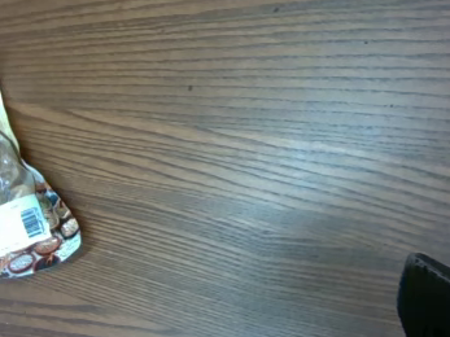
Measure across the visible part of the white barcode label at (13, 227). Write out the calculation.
Real span ≈ 4.1 cm
Edges: (4, 203), (22, 248)
Span in pixels = √((22 − 4)² + (248 − 203)²) = 48 px
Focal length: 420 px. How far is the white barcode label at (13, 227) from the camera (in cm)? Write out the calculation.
Depth = focal length × real span ÷ span in pixels = 420 × 4.1 ÷ 48 = 35.9 cm
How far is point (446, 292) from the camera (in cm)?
7.6
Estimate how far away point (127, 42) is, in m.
0.387
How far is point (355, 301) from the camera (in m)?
0.299
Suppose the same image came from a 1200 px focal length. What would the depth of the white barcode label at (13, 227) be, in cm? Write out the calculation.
Depth = focal length × real span ÷ span in pixels = 1200 × 4.1 ÷ 48 = 102.5 cm
